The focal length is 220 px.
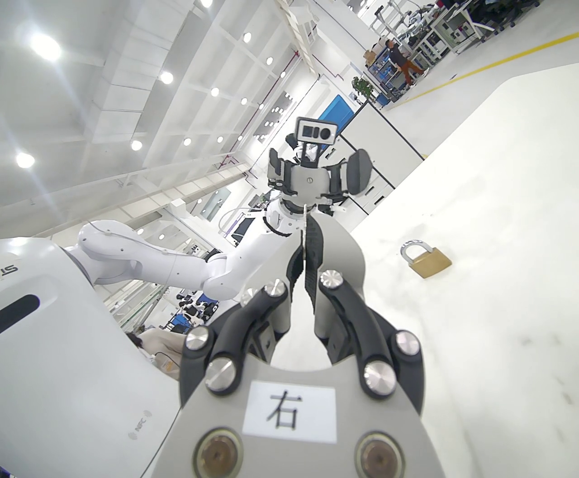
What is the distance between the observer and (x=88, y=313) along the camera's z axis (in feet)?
1.061

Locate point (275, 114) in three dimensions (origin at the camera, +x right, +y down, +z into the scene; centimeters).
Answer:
(-39.7, -333.4, 650.7)

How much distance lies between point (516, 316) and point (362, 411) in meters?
0.214

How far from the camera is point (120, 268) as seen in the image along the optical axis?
47.3 centimetres

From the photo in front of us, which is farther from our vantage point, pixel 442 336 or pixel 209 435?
pixel 442 336

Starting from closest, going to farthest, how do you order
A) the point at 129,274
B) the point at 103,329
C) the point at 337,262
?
the point at 337,262 < the point at 103,329 < the point at 129,274

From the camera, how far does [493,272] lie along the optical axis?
0.216 m

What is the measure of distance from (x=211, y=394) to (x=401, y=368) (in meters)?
0.064

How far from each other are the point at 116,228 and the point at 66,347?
0.905 feet

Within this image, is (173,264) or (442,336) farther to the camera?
(173,264)

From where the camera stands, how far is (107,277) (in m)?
0.462

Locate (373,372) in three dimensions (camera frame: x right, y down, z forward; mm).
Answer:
(27, 47, 66)

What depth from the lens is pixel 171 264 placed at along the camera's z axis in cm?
51.6

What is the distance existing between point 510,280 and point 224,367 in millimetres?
271

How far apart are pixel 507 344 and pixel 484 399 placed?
0.161 feet

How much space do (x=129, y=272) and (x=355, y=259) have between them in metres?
0.566

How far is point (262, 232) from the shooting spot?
0.486 meters

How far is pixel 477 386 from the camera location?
16.2 cm

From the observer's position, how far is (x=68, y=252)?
1.340 feet

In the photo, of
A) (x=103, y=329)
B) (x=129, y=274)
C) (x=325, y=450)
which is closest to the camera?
(x=325, y=450)

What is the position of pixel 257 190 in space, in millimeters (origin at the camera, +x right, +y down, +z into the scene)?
(-1023, -1134, 7120)

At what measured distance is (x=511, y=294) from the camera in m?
0.187
